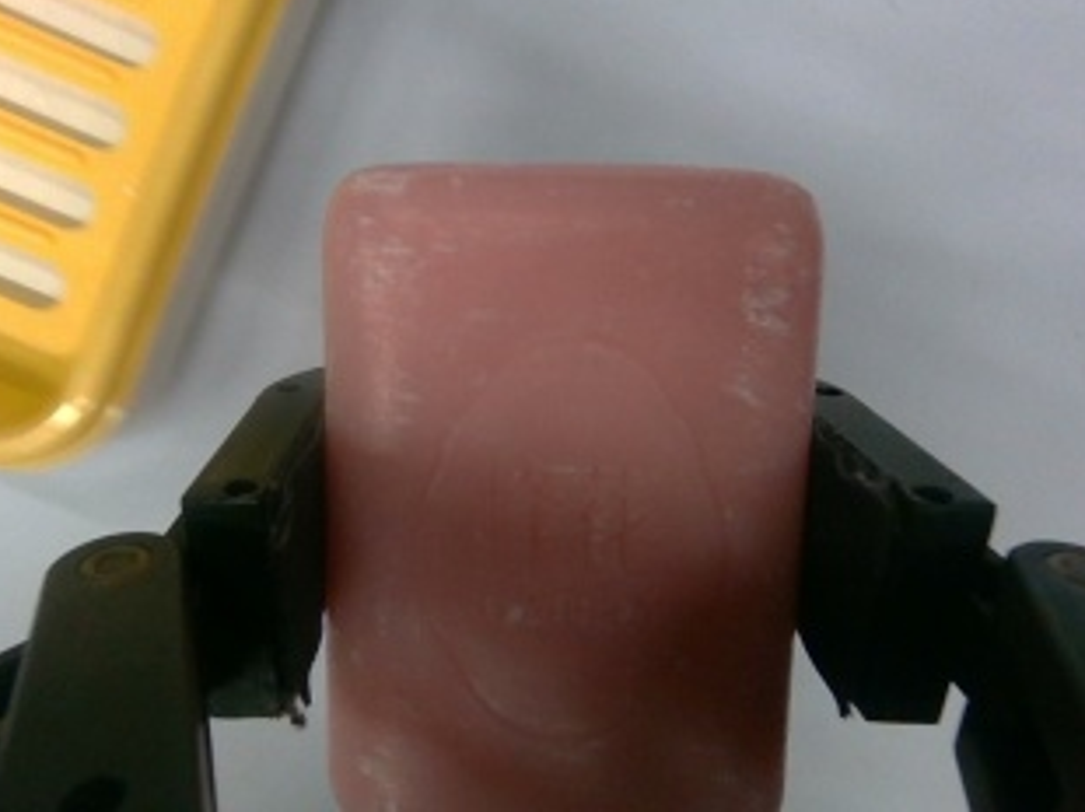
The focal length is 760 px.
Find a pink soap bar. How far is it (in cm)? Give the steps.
Location: (572, 306)
Opposite edges: (330, 488), (799, 488)
Apparent span = 799 - 330 = 469 px
Physical span ≈ 4.4 cm
Depth = focal length · physical span / apparent span = 760 · 4.4 / 469 = 7.1 cm
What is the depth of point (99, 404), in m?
0.133
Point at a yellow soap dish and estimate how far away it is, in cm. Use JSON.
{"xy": [1, 120], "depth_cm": 15.2}
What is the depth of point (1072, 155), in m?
0.170
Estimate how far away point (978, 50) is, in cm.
16.7
